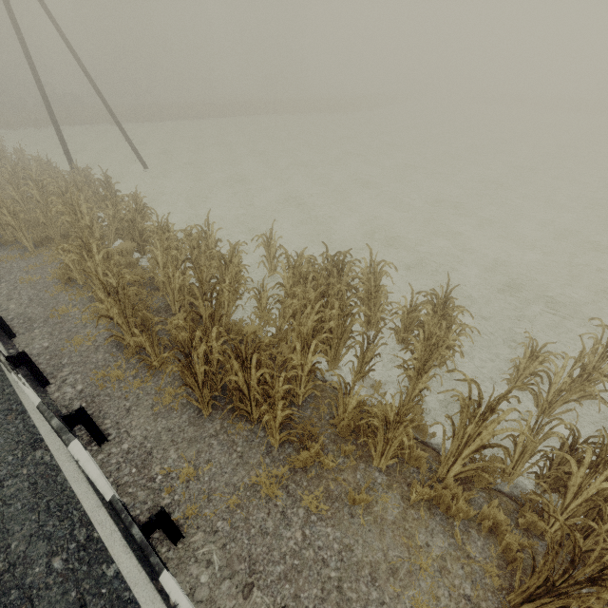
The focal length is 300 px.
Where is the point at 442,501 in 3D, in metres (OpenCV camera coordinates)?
(1.80, 2.57, 3.97)

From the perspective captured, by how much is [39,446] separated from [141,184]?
1712 cm

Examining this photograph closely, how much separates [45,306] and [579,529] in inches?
428

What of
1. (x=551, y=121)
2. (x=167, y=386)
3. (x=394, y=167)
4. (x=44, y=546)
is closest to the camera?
(x=44, y=546)

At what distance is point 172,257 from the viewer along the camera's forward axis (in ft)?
27.8

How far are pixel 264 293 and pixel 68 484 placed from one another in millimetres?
4633

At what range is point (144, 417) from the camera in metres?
5.14

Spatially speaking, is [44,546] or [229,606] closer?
[229,606]

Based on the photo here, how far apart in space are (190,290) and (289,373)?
4016 millimetres

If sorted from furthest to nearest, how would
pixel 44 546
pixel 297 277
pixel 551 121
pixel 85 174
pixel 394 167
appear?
pixel 551 121 > pixel 394 167 > pixel 85 174 > pixel 297 277 > pixel 44 546

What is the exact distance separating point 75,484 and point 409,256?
10576 millimetres

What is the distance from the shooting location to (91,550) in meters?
3.57

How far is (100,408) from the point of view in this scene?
5.27 metres

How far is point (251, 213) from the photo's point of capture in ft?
46.8

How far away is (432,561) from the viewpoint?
11.9ft

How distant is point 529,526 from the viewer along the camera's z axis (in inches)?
155

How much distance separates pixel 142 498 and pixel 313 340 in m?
3.17

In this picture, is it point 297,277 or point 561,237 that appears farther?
point 561,237

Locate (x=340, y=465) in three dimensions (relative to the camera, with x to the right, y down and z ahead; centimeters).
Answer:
(53, 236, 444)

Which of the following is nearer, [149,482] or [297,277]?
[149,482]
